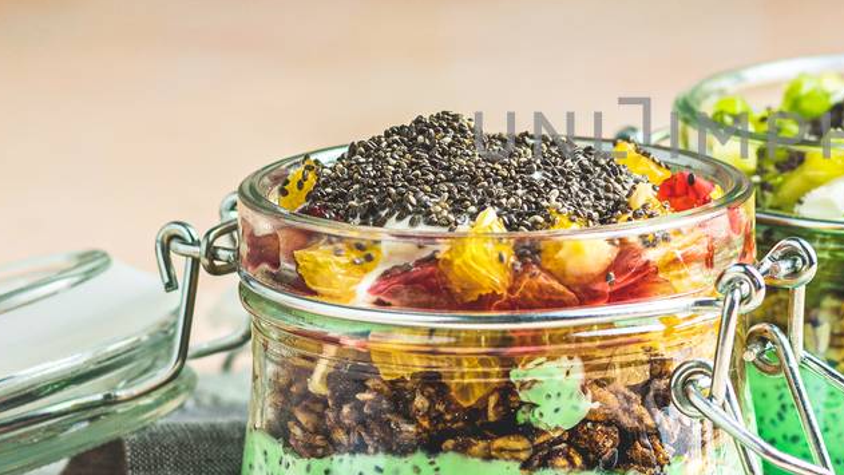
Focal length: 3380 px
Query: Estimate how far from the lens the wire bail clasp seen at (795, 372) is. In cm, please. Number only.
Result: 67.6
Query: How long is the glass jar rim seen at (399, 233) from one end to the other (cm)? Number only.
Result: 10.1
